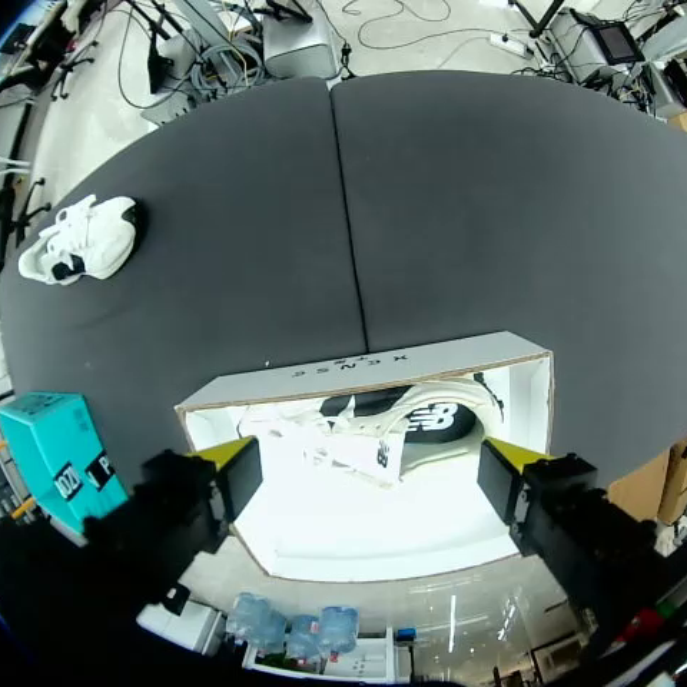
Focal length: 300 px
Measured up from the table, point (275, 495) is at 0.015 metres.
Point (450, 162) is 0.000 metres above the table.
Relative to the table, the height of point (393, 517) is 0.023 metres.
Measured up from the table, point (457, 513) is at 0.023 metres.
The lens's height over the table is 0.339 metres.
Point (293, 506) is 0.017 metres above the table.
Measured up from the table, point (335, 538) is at 0.031 metres.
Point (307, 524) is 0.022 metres above the table.
